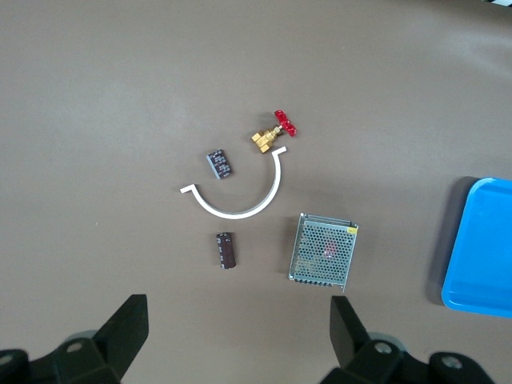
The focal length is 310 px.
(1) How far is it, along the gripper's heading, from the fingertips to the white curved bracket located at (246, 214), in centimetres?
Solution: 39.0
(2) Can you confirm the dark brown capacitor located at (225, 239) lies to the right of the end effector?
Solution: no
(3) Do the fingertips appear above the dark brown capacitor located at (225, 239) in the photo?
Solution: no
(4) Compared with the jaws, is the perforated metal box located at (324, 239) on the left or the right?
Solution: right
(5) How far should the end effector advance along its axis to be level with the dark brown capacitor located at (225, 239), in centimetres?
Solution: 39.2
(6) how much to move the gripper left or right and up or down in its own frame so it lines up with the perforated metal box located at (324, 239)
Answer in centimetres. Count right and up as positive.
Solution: (12.7, -5.1)
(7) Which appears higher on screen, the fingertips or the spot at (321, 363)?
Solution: the fingertips
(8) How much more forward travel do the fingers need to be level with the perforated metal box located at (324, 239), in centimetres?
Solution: 38.7
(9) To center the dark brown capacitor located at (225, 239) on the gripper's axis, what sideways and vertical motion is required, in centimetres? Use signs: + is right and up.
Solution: (-5.0, -5.2)
